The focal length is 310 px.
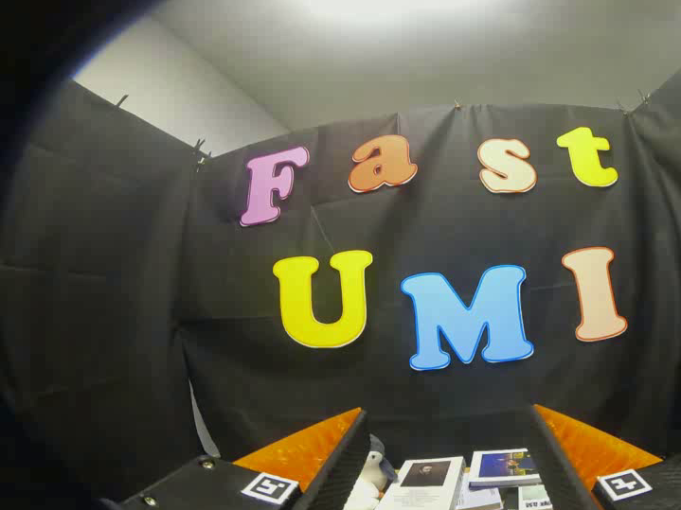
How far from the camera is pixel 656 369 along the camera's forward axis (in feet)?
1.49

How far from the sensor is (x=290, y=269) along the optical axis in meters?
1.02

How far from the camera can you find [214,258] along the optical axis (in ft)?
3.89

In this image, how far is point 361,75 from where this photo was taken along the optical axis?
221.5cm

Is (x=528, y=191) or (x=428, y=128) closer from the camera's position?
(x=528, y=191)

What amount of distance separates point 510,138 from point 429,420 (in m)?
1.06

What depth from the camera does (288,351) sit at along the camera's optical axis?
0.93 metres

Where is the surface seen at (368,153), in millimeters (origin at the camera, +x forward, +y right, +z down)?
(1074, 78, -418)

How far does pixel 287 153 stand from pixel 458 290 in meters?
0.93

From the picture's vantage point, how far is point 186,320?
3.823ft

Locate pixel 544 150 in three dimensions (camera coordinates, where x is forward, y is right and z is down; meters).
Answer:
(0.823, 0.633, -0.431)

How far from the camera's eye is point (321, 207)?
1.06m

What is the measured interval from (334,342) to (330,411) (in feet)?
0.80

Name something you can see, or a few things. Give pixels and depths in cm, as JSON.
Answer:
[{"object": "blue cover", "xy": [502, 467], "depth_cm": 41.7}, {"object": "small white soft toy", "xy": [366, 491], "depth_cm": 47.6}]

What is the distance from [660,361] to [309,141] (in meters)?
1.52

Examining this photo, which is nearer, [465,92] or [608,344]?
[608,344]

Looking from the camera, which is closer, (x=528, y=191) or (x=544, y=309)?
(x=544, y=309)

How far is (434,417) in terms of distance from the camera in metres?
0.70
